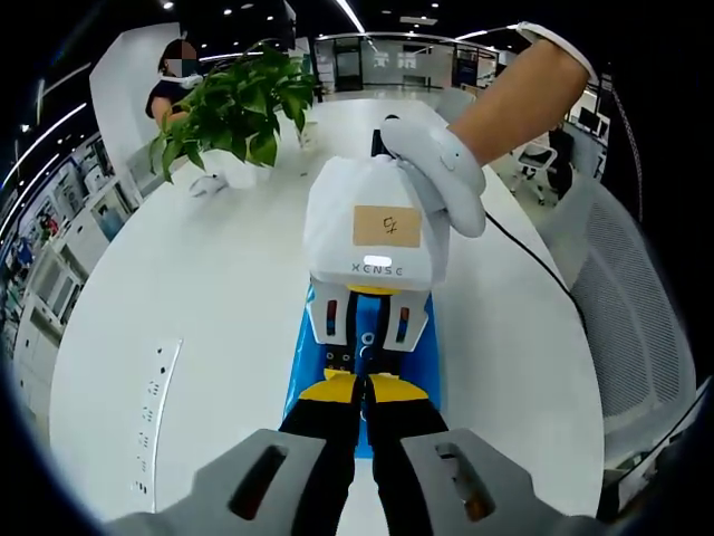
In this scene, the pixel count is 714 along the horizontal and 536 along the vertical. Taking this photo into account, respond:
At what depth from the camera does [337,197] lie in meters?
0.09

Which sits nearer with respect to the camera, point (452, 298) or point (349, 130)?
point (452, 298)

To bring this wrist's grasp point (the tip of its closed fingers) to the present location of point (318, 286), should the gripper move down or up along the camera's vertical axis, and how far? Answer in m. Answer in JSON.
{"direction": "up", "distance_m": 0.047}

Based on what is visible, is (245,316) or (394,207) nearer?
(394,207)

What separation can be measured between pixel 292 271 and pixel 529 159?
2.05 metres

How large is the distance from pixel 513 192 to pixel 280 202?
6.691ft

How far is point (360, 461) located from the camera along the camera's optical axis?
6.44 inches

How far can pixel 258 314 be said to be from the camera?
10.77 inches

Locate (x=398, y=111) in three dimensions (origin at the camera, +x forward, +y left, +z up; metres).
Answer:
(0.969, -0.184, 0.788)

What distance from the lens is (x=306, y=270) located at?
0.32m

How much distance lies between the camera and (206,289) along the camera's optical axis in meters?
0.30

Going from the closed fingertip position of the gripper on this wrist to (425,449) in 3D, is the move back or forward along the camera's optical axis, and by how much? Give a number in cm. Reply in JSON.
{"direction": "back", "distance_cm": 6.6}

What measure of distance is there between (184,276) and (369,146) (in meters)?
0.56

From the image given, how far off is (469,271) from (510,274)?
0.07 metres

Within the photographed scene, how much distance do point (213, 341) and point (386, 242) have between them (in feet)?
0.89

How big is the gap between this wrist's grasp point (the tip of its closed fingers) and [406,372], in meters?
0.08

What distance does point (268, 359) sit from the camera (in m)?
0.23

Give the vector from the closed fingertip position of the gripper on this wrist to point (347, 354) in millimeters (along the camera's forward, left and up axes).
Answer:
(50, 14, -4)

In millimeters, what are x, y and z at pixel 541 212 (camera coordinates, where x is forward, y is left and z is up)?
(1538, -1535, 489)

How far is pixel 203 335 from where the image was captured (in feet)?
0.82

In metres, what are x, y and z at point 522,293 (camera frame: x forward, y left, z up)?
(0.272, -0.224, -0.032)

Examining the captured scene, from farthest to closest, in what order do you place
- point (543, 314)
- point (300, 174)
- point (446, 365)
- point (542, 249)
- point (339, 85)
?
point (339, 85) > point (300, 174) > point (542, 249) > point (543, 314) > point (446, 365)

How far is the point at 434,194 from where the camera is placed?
0.297 ft

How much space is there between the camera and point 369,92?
15.043 feet

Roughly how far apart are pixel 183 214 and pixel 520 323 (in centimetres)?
71.2

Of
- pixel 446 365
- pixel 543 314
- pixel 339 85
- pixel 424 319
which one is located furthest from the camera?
pixel 339 85
